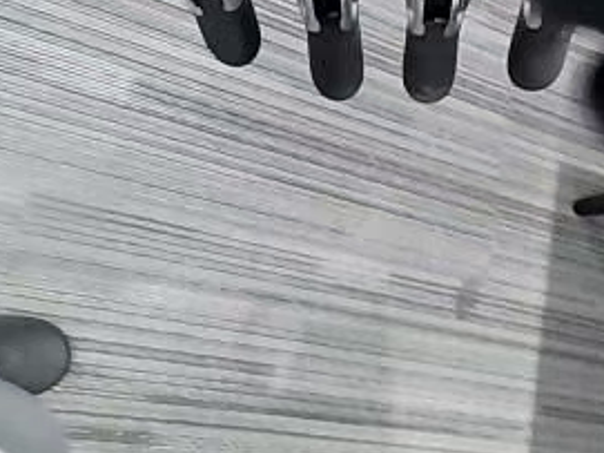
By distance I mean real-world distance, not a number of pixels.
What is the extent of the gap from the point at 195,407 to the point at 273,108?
0.271m

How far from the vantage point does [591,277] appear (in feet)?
2.557

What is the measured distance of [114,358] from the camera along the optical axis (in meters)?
0.593

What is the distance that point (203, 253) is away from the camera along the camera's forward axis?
2.037 feet

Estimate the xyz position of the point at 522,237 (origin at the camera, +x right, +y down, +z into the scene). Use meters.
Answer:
(0.244, 0.013, 0.747)

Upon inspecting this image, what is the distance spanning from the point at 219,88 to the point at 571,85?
1.380ft

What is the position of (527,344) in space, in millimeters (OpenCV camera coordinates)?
(245, 130, 740)

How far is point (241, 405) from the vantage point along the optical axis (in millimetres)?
626

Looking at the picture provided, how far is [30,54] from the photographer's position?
59.6 cm

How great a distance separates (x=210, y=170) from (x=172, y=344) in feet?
0.496

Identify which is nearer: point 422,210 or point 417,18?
point 417,18

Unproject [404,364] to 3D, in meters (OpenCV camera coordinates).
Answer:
(0.102, 0.137, 0.685)

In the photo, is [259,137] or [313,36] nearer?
[313,36]

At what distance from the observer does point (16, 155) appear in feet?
1.923

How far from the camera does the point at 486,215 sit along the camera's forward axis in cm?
73.0

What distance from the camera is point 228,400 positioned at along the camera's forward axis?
62.1 centimetres

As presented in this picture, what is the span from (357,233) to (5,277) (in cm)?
29.7

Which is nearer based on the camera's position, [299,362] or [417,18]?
[417,18]

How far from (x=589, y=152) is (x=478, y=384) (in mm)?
306

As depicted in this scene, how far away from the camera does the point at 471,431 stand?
709mm

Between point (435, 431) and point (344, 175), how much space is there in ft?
0.890
